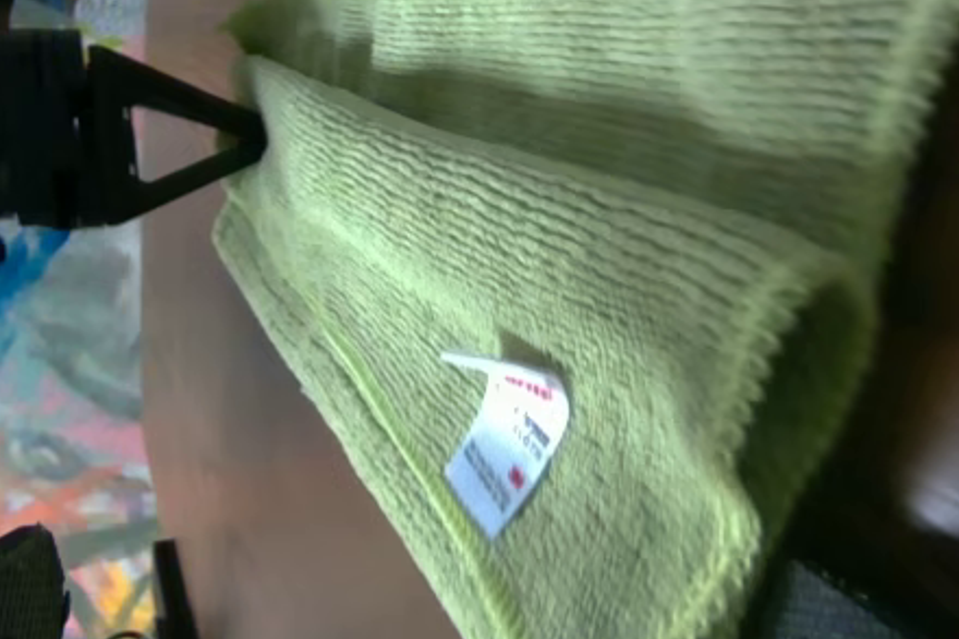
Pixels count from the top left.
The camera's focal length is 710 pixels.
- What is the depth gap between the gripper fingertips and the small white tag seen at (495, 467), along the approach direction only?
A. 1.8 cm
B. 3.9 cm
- B
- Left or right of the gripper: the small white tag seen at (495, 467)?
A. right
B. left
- A
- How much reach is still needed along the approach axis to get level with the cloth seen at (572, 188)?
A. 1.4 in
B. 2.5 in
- A
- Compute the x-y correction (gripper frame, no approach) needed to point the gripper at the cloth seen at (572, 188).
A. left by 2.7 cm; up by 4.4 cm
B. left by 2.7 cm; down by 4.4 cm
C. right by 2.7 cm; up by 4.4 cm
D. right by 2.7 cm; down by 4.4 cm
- C
